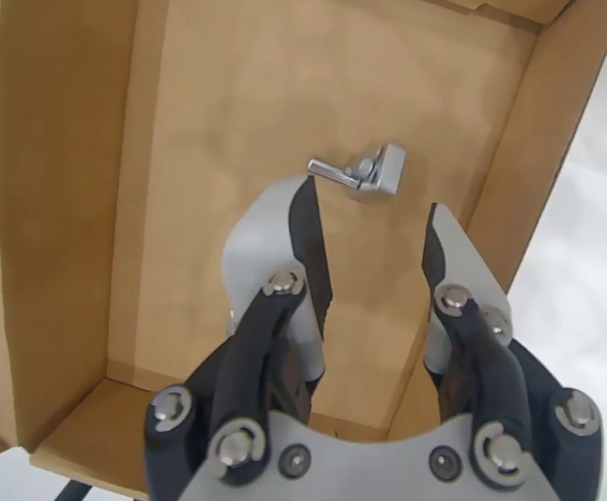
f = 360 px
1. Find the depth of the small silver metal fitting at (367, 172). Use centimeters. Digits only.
18.0
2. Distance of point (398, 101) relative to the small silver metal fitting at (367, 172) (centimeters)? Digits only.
4.0
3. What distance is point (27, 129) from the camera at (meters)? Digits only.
0.147
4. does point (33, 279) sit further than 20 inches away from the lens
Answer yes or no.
no
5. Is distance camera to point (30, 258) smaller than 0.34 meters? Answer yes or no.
yes
